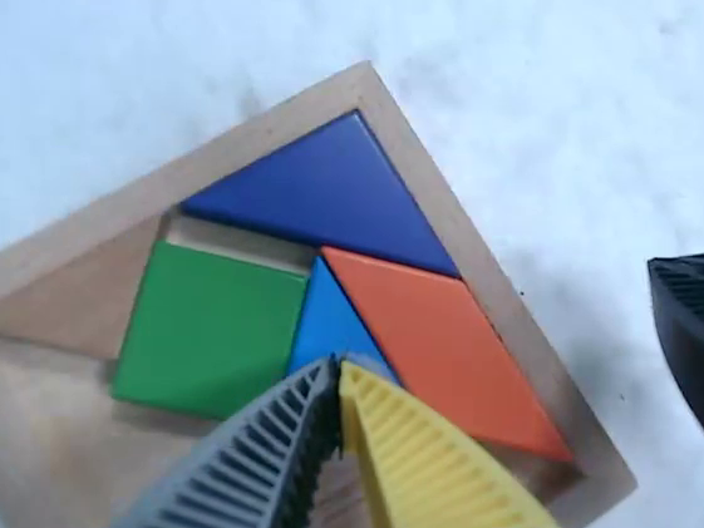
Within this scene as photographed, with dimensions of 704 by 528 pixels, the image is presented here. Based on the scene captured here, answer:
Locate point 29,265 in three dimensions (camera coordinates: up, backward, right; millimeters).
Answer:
(0, -133, -74)

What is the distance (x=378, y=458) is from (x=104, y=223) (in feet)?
0.281

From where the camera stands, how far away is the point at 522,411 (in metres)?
0.128

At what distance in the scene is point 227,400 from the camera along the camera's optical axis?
12.5cm

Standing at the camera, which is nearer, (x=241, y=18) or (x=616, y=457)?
(x=616, y=457)

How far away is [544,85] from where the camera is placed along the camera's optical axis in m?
0.155

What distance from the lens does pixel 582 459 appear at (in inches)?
5.04

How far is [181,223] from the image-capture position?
13.6 centimetres

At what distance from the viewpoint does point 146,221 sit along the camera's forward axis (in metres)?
0.135

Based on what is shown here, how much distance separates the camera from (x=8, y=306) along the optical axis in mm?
131

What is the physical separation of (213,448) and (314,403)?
0.069 feet

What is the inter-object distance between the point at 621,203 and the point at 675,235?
1.6 cm

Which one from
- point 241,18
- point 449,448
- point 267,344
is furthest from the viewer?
point 241,18

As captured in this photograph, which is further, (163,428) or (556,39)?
(556,39)

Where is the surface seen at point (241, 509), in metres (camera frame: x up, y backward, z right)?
(-0.036, -0.083, -0.016)

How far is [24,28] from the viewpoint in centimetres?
14.9

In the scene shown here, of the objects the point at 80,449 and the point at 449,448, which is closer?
the point at 449,448

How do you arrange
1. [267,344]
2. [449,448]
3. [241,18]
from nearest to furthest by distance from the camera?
[449,448], [267,344], [241,18]

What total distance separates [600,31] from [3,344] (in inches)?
6.82

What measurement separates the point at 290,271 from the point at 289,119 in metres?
0.037

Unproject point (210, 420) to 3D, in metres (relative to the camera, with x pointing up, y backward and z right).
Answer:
(-0.036, -0.132, -0.033)

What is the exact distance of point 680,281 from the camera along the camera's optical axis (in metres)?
0.107

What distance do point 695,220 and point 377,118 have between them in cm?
9.0
